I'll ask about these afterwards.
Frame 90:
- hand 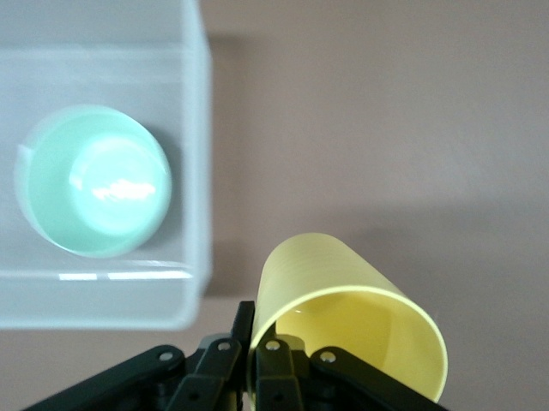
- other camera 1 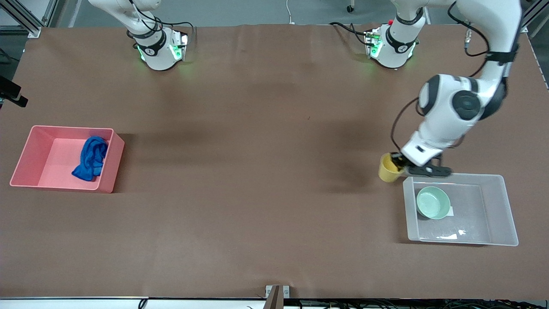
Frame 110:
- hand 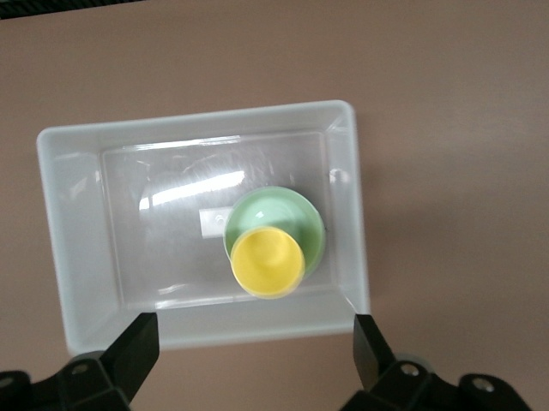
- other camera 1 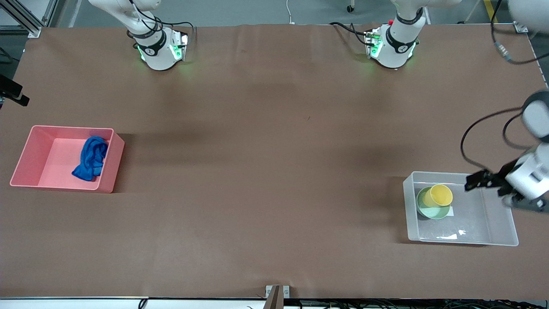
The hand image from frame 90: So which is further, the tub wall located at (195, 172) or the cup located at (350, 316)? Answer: the tub wall
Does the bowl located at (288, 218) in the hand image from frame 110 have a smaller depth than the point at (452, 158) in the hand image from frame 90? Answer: no
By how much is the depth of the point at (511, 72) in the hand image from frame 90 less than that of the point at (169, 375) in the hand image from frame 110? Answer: 5.5 inches
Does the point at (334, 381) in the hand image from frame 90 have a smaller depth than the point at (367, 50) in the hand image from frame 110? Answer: yes
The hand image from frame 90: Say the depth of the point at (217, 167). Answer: 12.2 inches
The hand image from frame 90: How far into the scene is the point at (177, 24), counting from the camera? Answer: 10.9 inches
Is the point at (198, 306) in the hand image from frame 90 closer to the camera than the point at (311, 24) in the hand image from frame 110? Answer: yes
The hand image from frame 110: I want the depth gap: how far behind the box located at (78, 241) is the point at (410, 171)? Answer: 2.6 inches
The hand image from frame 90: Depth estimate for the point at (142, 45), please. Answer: 12.1 inches
